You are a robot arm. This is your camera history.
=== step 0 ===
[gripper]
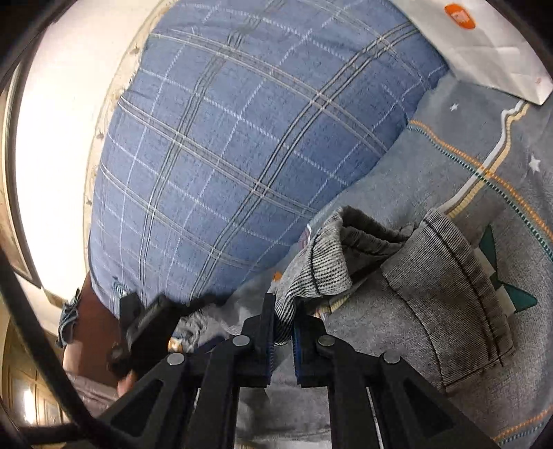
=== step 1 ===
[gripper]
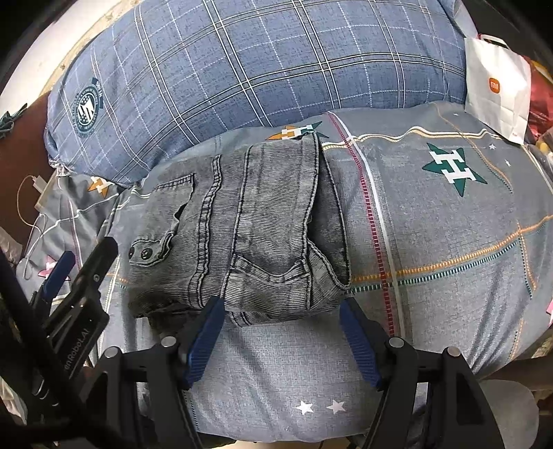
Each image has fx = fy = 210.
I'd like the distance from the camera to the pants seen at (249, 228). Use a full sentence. The camera depth at the pants seen at (249, 228) is 178 millimetres.
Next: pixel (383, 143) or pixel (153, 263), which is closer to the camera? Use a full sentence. Comparing how far pixel (383, 143) and pixel (153, 263) are from the camera, the nearer is pixel (153, 263).
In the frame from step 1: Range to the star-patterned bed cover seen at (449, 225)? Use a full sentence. The estimated depth of the star-patterned bed cover seen at (449, 225) from the camera is 197 millimetres.
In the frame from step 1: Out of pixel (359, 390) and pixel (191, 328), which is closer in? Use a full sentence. Looking at pixel (359, 390) and pixel (191, 328), what sits nearer the lens is pixel (191, 328).
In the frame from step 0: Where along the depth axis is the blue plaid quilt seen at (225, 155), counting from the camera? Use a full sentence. The range from the camera to the blue plaid quilt seen at (225, 155) is 274 millimetres.
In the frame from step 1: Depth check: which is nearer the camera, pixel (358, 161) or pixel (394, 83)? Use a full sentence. Between pixel (394, 83) and pixel (358, 161), the nearer to the camera turns out to be pixel (358, 161).
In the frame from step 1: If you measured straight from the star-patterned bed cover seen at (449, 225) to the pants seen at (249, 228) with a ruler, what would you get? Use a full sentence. From the star-patterned bed cover seen at (449, 225) to the pants seen at (249, 228) it is 230 millimetres.
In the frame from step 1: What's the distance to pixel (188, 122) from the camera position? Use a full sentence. The range from the camera to pixel (188, 122) is 377 millimetres.
